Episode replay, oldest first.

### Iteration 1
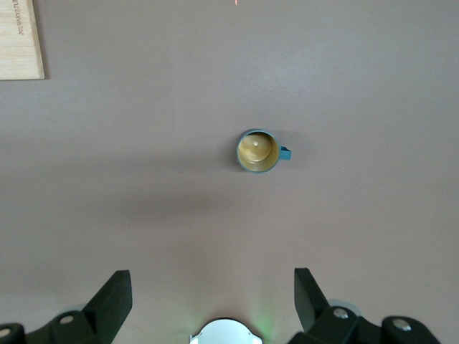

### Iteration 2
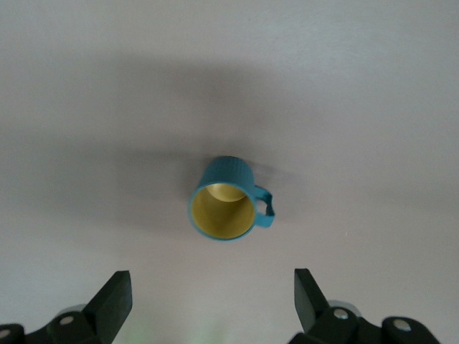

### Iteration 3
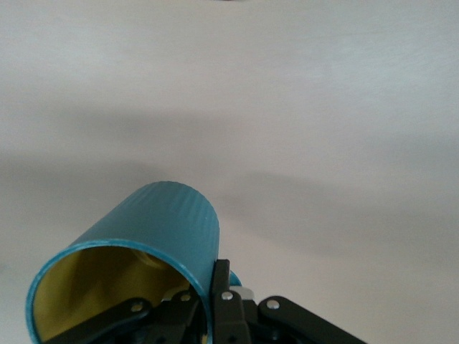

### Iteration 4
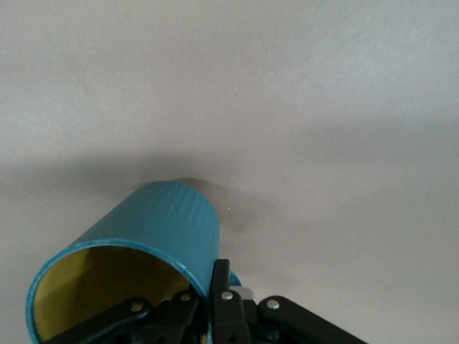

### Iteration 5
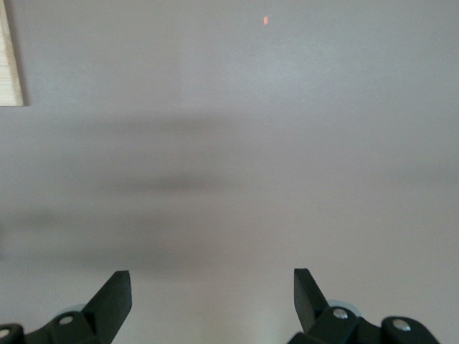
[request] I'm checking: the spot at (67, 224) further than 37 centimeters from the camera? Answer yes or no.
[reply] Yes.
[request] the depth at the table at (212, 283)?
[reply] Looks like 56.6 centimeters.
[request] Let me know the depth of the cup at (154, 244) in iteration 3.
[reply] Depth: 12.2 centimeters.
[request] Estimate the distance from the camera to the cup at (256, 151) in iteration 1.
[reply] Roughly 61.0 centimeters from the viewpoint.
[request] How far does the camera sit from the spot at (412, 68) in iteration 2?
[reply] It's 33.2 centimeters away.
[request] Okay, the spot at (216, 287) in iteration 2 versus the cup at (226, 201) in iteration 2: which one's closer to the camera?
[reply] That would be the cup at (226, 201) in iteration 2.
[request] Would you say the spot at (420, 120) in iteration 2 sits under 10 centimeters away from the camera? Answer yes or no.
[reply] No.
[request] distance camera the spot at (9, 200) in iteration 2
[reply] That's 45.7 centimeters.
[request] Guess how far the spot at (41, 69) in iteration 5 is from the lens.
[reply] I'd say 46.2 centimeters.
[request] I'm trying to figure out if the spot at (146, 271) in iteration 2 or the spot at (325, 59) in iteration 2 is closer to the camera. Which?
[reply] Should be the spot at (325, 59) in iteration 2.
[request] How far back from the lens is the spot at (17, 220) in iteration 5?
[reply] 53.2 centimeters, roughly.
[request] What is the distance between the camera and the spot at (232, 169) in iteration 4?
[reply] Roughly 20.4 centimeters.
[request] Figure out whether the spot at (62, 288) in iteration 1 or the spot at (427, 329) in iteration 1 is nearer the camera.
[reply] That's the spot at (427, 329) in iteration 1.
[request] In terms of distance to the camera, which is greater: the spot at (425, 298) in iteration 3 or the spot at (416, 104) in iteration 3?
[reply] The spot at (425, 298) in iteration 3 is further.
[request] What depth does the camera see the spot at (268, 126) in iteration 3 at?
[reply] Somewhere near 29.2 centimeters.
